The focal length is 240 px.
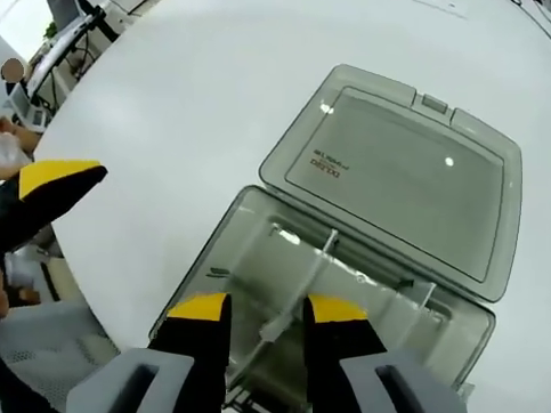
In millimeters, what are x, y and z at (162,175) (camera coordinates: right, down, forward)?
(-107, -29, 210)

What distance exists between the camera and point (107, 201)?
0.22m

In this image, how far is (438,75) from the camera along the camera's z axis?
0.17 metres

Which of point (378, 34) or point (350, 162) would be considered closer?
point (350, 162)

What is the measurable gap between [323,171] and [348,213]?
0.03 metres

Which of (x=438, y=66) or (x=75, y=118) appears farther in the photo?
(x=75, y=118)

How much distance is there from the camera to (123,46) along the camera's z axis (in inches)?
14.92

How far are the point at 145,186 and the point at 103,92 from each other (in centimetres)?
28.0

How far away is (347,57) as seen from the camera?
0.658 ft

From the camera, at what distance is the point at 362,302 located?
0.451 ft

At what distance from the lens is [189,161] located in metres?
0.21

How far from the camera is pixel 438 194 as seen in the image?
121 millimetres

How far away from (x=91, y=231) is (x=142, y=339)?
0.14m

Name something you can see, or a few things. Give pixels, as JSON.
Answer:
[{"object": "thin clear divider", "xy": [304, 277]}]

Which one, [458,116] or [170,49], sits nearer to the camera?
[458,116]

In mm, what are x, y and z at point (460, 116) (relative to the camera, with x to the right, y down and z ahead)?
(133, -60, 126)

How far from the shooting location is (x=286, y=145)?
145 millimetres

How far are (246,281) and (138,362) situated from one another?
114 mm
